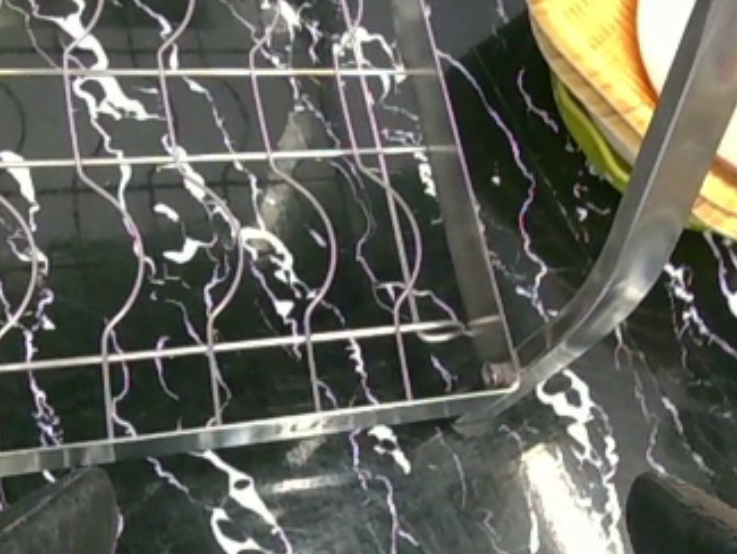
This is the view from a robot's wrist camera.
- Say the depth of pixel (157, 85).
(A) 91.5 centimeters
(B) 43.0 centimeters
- B
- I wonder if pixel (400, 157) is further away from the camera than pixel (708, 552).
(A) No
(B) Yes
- B
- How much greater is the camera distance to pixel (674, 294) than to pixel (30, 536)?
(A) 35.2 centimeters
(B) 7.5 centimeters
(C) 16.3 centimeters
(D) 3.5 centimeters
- A
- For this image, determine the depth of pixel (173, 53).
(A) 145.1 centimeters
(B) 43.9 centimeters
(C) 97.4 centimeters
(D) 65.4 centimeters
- B
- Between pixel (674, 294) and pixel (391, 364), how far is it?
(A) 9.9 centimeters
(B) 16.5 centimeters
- B
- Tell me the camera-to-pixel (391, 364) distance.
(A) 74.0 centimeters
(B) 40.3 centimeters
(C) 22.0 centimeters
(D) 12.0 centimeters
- B
